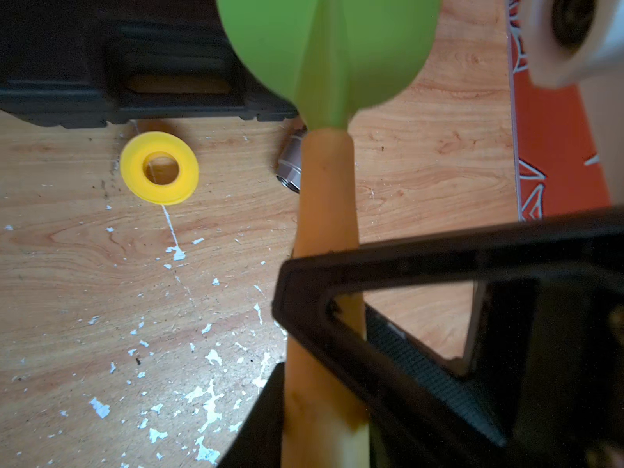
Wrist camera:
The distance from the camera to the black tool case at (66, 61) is 17 cm.
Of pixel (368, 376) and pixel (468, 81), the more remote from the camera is pixel (468, 81).
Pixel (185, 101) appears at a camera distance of 22 cm.
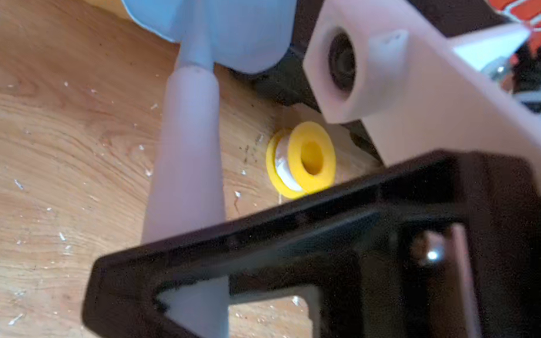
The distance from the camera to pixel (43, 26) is 24 cm.
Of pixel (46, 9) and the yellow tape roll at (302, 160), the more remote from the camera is the yellow tape roll at (302, 160).
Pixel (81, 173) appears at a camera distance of 24 cm.
